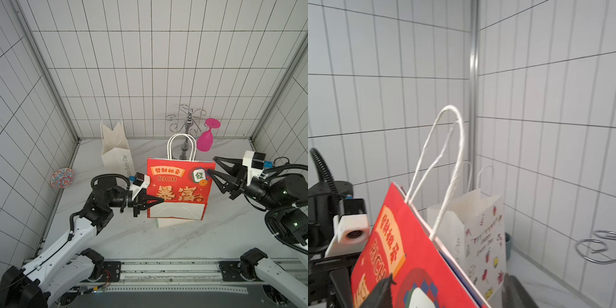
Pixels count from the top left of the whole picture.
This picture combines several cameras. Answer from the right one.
**Question:** I need the distance from the fingertips to the white paper bag at (476, 237). Report lengths in meters. Number only.
**Answer:** 0.441

